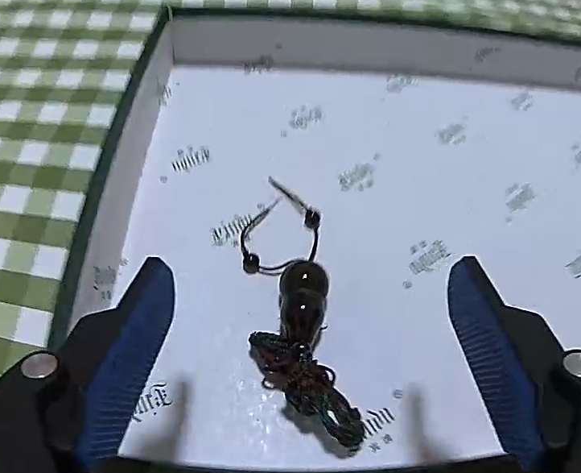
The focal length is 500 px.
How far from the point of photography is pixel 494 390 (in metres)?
0.089

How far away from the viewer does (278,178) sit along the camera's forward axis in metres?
0.213

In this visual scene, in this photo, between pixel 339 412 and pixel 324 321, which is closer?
pixel 339 412

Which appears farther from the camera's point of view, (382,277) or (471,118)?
(471,118)

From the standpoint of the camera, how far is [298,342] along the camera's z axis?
0.520 ft

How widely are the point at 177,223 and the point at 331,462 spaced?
0.108 m

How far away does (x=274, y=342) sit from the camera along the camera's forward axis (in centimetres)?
16.1

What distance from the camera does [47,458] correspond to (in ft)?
0.201

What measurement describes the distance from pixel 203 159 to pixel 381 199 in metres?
0.080

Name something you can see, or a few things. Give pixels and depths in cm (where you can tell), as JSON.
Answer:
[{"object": "tangled cord", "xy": [302, 302]}, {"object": "shallow white-lined tray", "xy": [474, 177], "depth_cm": 21.9}]

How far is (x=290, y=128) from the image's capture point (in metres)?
0.231

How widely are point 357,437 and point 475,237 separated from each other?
100 mm

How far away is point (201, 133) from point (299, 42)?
0.243ft

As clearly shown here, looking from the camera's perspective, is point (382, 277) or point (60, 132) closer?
point (382, 277)

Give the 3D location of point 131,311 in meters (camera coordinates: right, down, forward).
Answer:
(-0.032, 0.016, 0.096)

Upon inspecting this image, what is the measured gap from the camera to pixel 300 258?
7.48 inches

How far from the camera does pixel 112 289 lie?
175 millimetres

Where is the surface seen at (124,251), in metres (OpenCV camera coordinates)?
(-0.065, 0.007, 0.187)
